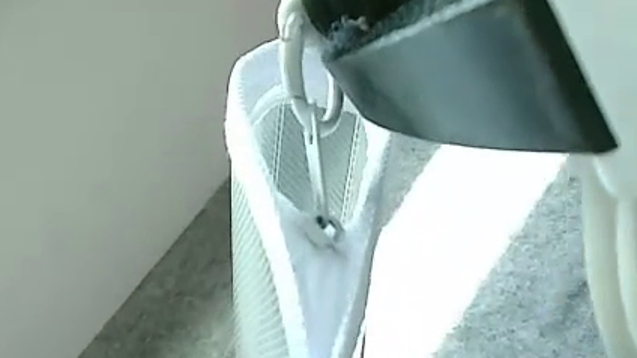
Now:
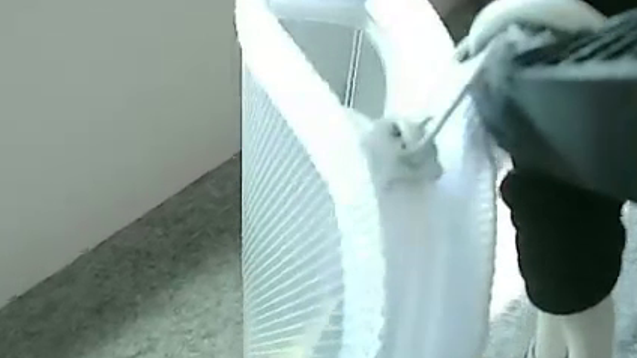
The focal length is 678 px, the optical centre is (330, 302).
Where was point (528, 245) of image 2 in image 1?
moved
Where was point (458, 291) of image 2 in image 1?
moved
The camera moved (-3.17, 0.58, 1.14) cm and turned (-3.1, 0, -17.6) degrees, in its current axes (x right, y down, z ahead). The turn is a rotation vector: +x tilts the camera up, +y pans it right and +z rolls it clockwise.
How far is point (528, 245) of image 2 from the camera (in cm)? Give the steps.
Match in image 1: it moved, so can't triangulate
Estimated depth ≈ 11.7 cm
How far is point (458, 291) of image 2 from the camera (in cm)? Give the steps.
Match in image 1: it moved, so can't triangulate
Estimated depth ≈ 9.9 cm
